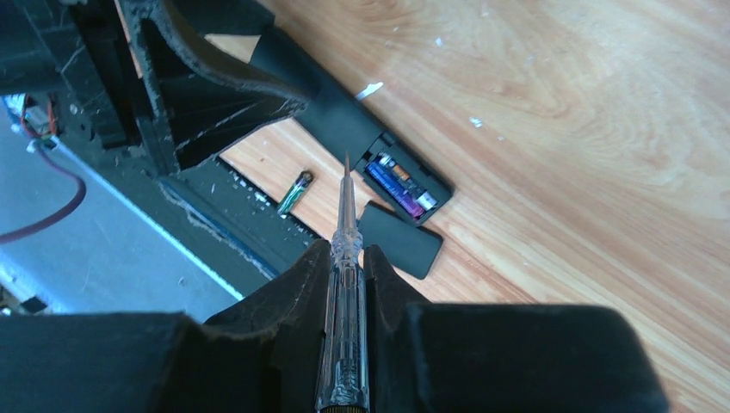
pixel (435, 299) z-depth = 26.3 cm
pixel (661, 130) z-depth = 16.7 cm
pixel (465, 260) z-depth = 23.9 cm
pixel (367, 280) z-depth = 10.1 cm
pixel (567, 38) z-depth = 16.8 cm
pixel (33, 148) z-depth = 41.3 cm
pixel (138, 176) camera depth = 35.1 cm
